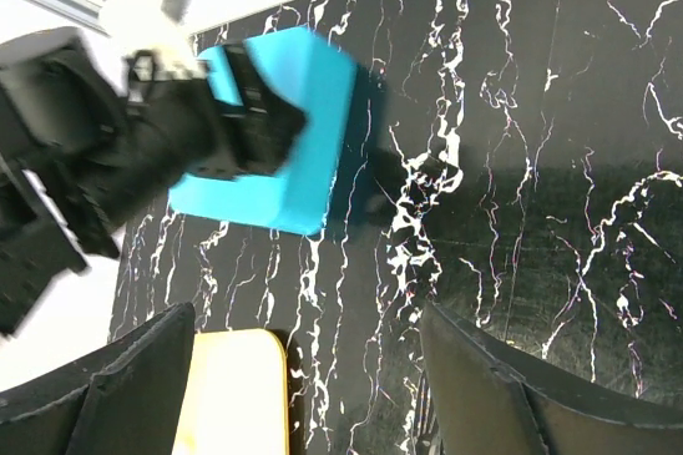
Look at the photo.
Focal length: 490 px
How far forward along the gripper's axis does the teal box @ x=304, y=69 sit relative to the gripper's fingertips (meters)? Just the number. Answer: 0.313
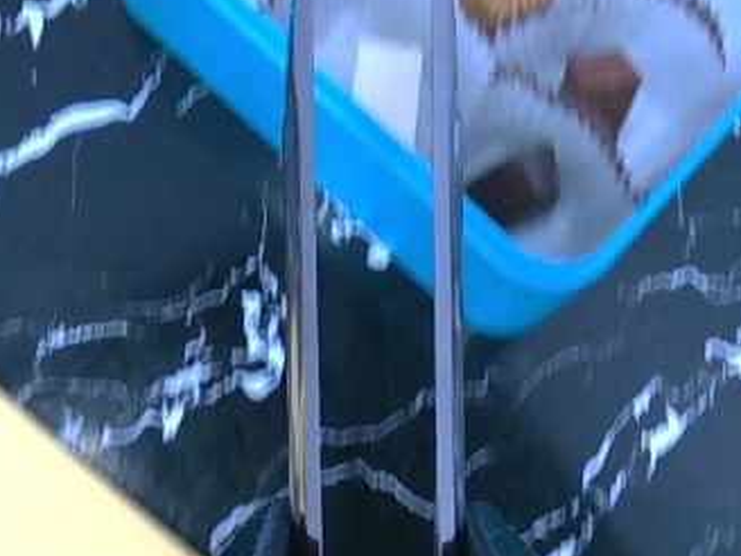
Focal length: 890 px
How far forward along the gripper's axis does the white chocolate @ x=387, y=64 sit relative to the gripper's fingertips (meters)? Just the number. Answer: 0.178
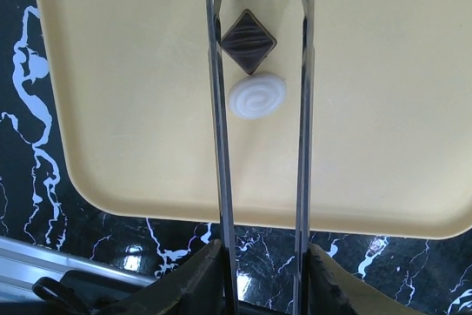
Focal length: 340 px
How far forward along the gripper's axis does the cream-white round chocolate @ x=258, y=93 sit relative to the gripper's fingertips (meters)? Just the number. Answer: 0.109
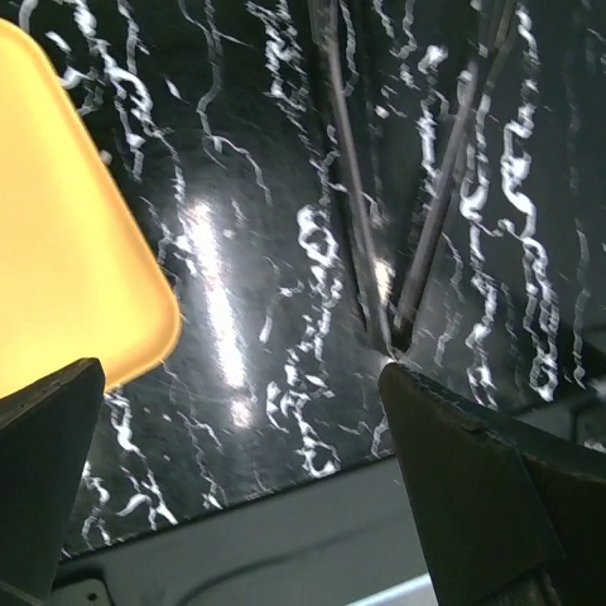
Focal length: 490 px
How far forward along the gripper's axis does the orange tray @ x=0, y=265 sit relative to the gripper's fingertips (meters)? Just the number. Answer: 0.126
